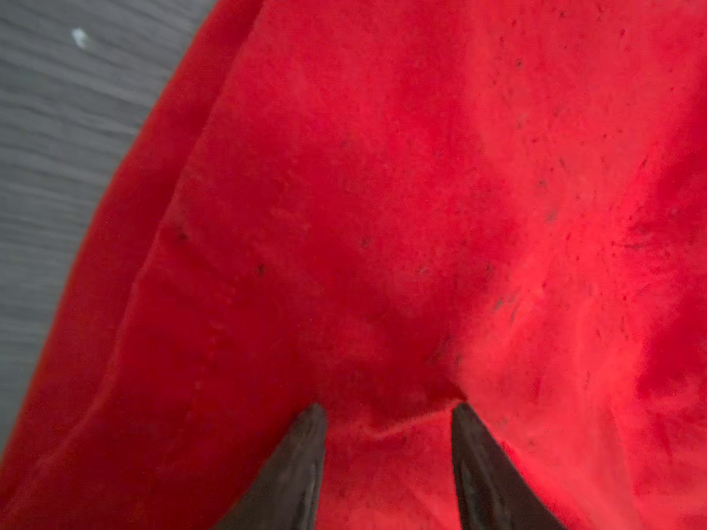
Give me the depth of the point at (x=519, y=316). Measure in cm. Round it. 10 centimetres
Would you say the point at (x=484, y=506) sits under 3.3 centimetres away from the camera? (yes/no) no
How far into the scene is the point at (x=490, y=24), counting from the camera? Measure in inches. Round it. 3 inches
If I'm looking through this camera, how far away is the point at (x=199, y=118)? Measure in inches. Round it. 3 inches
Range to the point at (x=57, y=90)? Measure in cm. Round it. 7 centimetres
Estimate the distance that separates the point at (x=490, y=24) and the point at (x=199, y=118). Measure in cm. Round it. 8 centimetres
